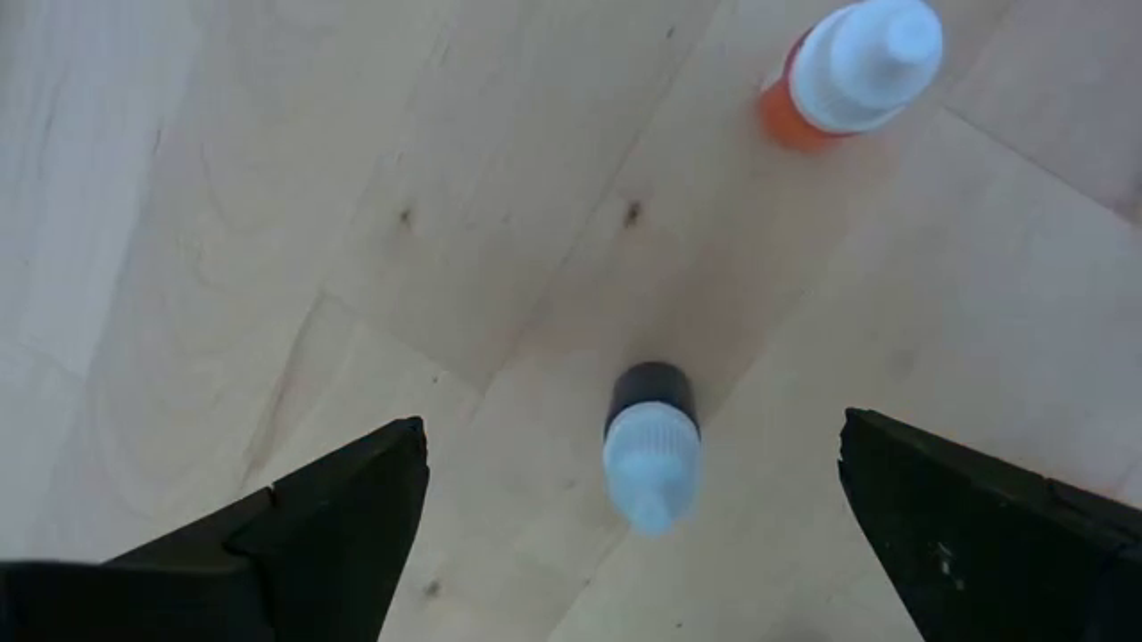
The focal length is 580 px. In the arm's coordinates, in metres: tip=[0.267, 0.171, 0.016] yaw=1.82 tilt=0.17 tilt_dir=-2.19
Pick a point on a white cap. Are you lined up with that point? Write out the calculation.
White cap: pixel (848, 66)
Going straight down, the gripper lands at: (629, 427)
Error right in the picture ≈ 0.027 m
Error up in the picture ≈ 0.059 m
Picture right, in the arm's axes = (cos(yaw), sin(yaw)) = (cos(1.82), sin(1.82)) = (-0.247, 0.969)
Picture up, in the arm's axes = (-sin(yaw), cos(yaw)) = (-0.969, -0.247)
Move = error right · picture right + error up · picture up = 0.027 · (-0.247, 0.969) + 0.059 · (-0.969, -0.247) = (-0.064, 0.012) m
Goal = tip + move = (0.267, 0.171) + (-0.064, 0.012) = (0.203, 0.183) m
Length of the move = √((-0.064)² + 0.012²) = 0.065 m
Lined up (within 0.02 m)? 0.065 ≥ 0.02, so no
